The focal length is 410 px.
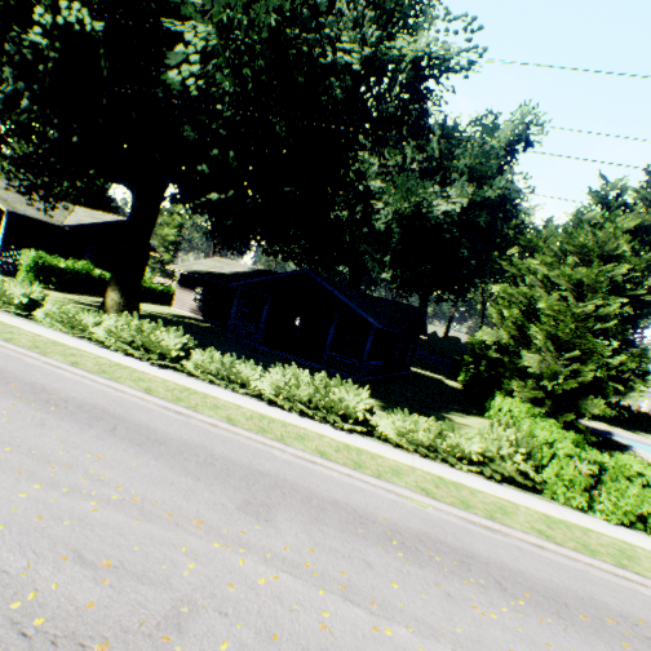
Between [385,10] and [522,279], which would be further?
[522,279]

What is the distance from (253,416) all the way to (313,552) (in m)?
6.07

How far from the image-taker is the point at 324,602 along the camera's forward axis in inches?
210

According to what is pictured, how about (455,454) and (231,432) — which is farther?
(455,454)

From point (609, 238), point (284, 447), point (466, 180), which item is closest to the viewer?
point (284, 447)

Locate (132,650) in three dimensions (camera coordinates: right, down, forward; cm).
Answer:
(-189, 318, 392)

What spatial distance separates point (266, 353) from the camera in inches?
1030

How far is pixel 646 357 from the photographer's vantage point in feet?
127

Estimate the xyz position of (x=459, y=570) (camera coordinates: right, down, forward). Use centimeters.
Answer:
(228, 420, 708)

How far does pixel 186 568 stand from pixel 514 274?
3763cm

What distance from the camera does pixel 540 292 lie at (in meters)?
26.5

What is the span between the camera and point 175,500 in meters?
6.69

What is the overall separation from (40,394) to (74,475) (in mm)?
4024

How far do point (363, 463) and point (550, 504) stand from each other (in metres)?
5.60

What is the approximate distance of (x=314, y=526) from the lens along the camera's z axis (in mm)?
7151

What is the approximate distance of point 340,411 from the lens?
13.4 meters

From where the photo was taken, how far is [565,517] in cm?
1096

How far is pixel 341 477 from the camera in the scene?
9697mm

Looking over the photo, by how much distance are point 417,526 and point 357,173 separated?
14.0 metres

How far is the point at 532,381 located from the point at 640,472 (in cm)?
1082

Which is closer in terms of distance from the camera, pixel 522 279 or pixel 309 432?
pixel 309 432

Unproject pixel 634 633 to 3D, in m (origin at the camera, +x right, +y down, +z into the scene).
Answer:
(4.95, 4.95, 6.70)

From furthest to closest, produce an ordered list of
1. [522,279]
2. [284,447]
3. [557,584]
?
1. [522,279]
2. [284,447]
3. [557,584]
